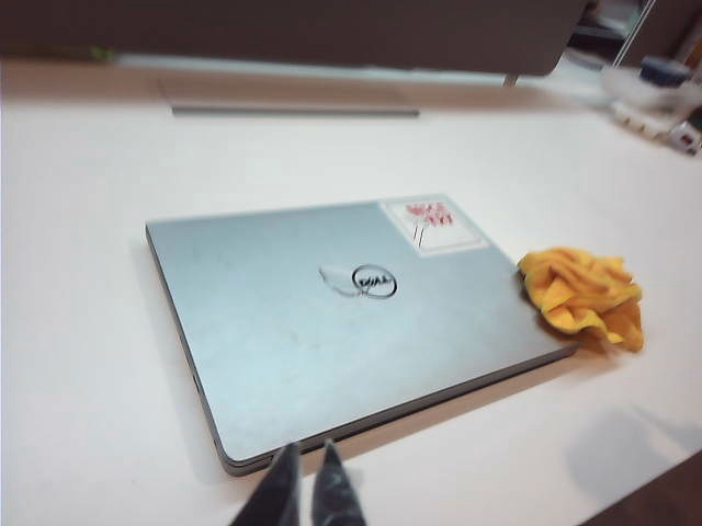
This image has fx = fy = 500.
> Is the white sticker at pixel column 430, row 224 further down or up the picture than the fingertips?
Up
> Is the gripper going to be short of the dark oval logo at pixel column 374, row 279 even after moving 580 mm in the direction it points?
No
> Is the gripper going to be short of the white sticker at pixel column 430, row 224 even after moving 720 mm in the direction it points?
No
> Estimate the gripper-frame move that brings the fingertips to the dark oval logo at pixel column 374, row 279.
18 mm right; 138 mm down; 301 mm forward
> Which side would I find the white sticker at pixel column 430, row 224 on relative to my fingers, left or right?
Right
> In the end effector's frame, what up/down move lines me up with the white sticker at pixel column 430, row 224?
134 mm down
